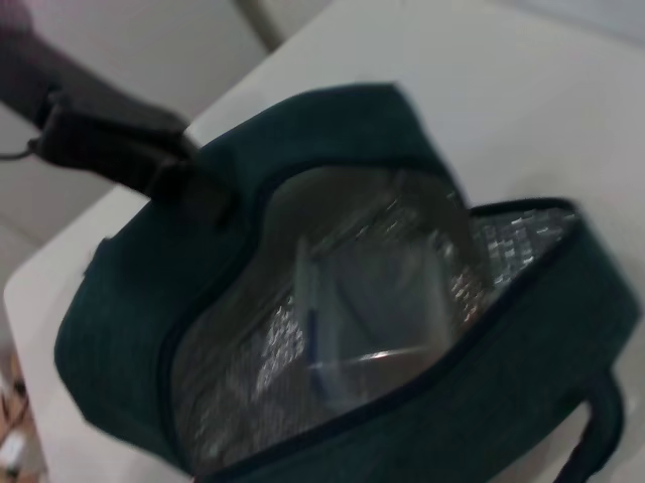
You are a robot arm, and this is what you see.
**Question:** For this image, determine the depth of the spot at (6,125).
**Answer:** approx. 122.8 cm

**Question:** For this image, determine the depth of the spot at (569,156).
**Answer:** approx. 46.4 cm

**Question:** For this image, determine the depth of the spot at (50,17).
**Answer:** approx. 113.4 cm

**Question:** For this image, determine the depth of the spot at (225,107).
**Answer:** approx. 71.9 cm

**Question:** For this image, determine the depth of the spot at (10,302).
**Answer:** approx. 67.7 cm

